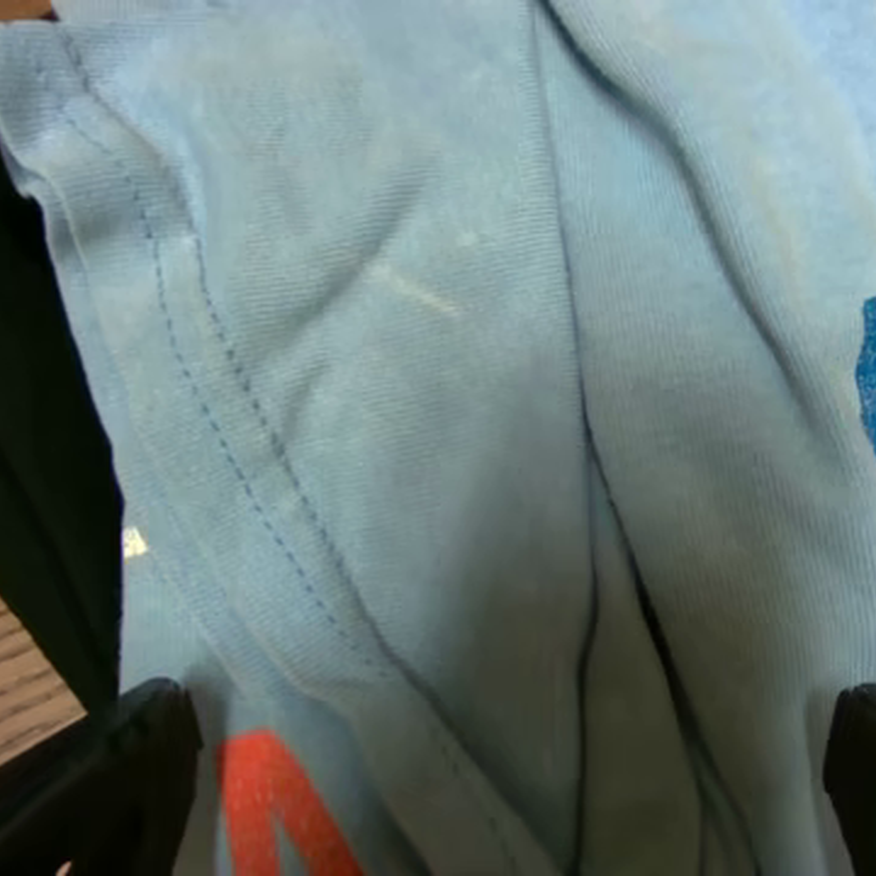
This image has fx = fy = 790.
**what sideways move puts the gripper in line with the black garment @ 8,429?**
From here, 6.7 centimeters to the left.

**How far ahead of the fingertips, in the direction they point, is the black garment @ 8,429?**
Approx. 2.2 centimeters.

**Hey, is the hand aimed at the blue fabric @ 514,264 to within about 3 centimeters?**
Nope

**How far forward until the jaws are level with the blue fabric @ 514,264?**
Estimated 4.1 centimeters.

